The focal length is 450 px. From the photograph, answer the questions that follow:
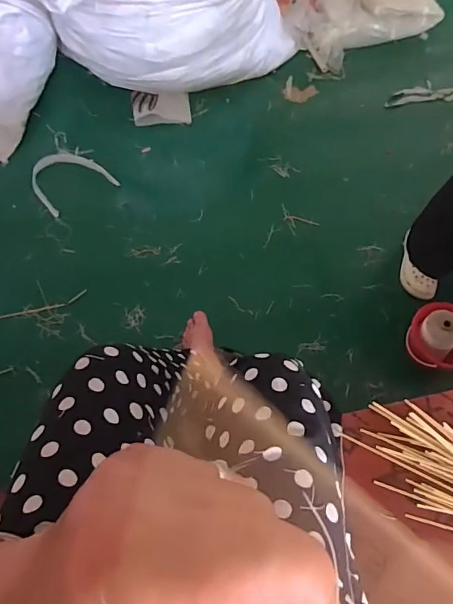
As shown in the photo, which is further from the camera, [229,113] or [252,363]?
[229,113]

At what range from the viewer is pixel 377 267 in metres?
1.48

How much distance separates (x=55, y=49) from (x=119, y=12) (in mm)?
455

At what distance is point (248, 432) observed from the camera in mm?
495

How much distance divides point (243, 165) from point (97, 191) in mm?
539

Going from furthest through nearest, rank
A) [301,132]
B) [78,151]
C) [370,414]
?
[301,132], [78,151], [370,414]

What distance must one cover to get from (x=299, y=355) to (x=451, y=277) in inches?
21.42

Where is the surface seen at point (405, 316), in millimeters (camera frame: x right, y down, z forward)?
(599, 48, 1493)

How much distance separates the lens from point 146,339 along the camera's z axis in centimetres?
135.5

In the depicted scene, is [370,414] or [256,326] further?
[256,326]

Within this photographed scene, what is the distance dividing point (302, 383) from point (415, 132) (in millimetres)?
1524

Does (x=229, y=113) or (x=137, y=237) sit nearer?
(x=137, y=237)

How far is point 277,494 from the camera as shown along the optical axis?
0.45 m

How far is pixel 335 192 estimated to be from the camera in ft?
5.97

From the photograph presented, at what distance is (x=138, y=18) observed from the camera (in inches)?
53.55

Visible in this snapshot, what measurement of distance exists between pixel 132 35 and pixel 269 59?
1.863ft

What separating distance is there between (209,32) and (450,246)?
103.0cm

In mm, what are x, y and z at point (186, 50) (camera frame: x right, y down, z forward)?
(-132, -838, 1491)

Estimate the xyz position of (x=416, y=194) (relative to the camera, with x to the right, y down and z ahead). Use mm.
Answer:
(726, -412, 1710)

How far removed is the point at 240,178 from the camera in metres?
1.62

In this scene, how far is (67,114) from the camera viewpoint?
167.9 cm

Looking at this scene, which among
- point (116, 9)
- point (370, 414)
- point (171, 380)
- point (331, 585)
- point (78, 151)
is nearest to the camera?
point (331, 585)

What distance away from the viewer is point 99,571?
0.340 feet
